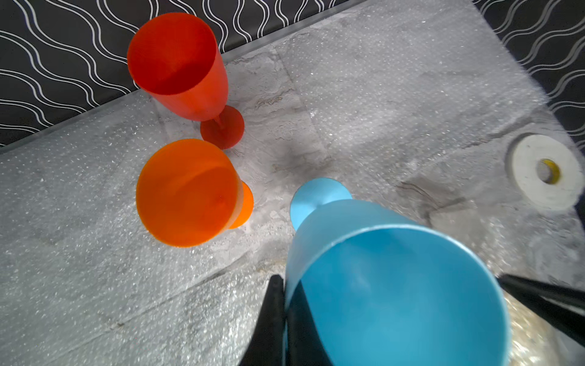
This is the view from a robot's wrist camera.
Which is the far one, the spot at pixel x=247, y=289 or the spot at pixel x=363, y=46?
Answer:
The spot at pixel x=363, y=46
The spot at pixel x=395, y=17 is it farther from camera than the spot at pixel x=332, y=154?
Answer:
Yep
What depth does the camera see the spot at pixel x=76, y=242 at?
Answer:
12.3 in
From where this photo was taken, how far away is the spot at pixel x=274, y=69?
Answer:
14.7 in
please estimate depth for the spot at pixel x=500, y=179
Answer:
13.9 in
